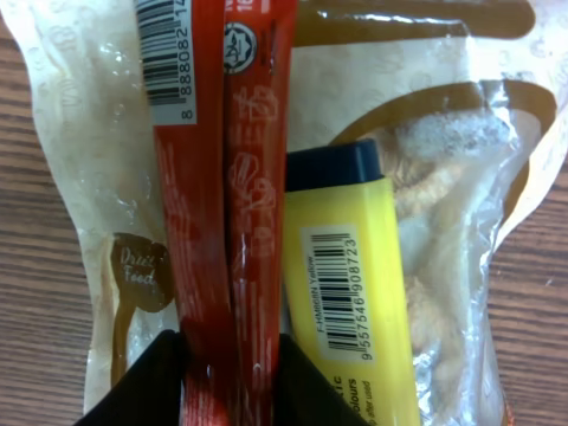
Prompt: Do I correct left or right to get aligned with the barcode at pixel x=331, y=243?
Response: Right, I think.

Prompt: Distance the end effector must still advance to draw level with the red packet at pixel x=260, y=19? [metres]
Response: Approx. 0.009 metres.

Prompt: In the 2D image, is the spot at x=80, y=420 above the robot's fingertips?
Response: Nope.

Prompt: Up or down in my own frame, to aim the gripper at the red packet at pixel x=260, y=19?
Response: It's up in the gripper's frame.

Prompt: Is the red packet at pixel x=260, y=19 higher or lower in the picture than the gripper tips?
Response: The red packet at pixel x=260, y=19 is higher in the picture.

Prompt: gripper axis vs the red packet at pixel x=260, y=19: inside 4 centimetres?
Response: nope

